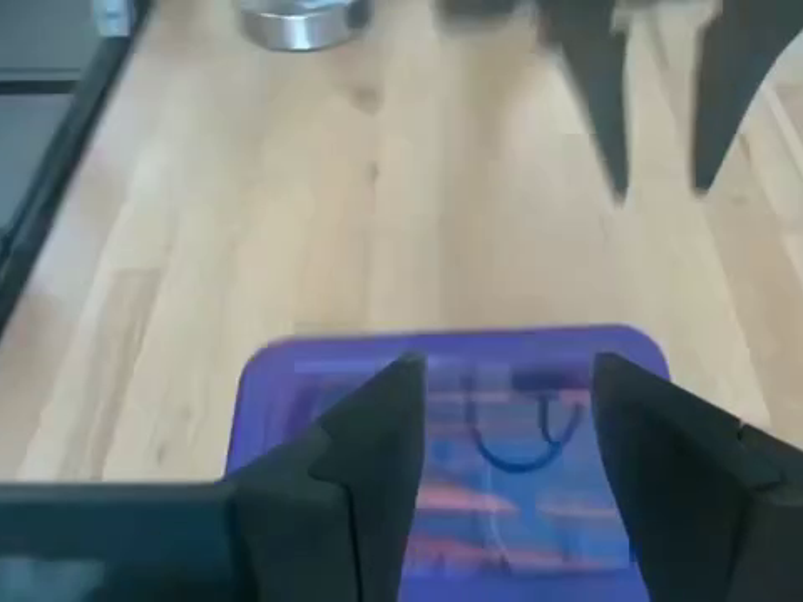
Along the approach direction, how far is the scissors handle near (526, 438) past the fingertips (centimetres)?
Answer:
16.1cm more.
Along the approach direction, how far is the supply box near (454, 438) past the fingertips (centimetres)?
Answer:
16.1cm more.
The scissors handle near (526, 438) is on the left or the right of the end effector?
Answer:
From what I can see, right.
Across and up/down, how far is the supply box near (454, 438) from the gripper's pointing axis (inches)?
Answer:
The gripper should go 0.5in to the left and 4.8in down.
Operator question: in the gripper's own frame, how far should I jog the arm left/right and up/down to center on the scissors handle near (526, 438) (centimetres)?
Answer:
You'd move 2.7cm to the right and 12.2cm down.
